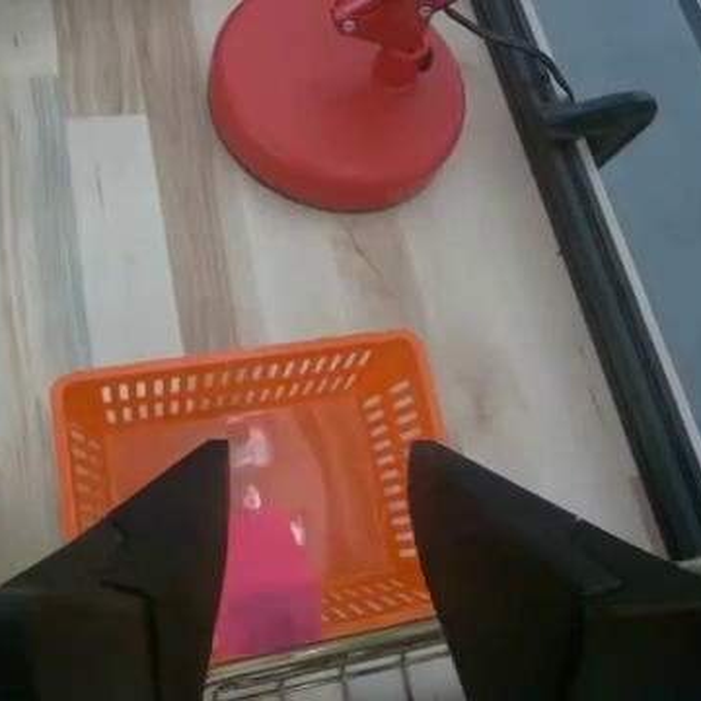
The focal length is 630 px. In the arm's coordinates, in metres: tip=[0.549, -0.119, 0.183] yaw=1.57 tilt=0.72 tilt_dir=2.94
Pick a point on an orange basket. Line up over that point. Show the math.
Orange basket: pixel (219, 390)
Going straight down, the gripper lands at: (213, 534)
Gap right in the image ≈ -0.002 m
Gap up in the image ≈ 0.060 m
Image right, in the arm's axes = (cos(yaw), sin(yaw)) = (cos(1.57), sin(1.57)) = (0.001, 1.000)
Image up, in the arm's axes = (-sin(yaw), cos(yaw)) = (-1.000, 0.001)
Move = gap right * image right + gap up * image up = -0.002 * (0.001, 1.000) + 0.060 * (-1.000, 0.001) = (-0.060, -0.002) m
Target = tip + move = (0.549, -0.119) + (-0.060, -0.002) = (0.489, -0.121) m
Distance to move = sqrt((-0.060)^2 + (-0.002)^2) = 0.060 m
Lined up to begin with (within 0.02 m)? 0.060 >= 0.02, so no
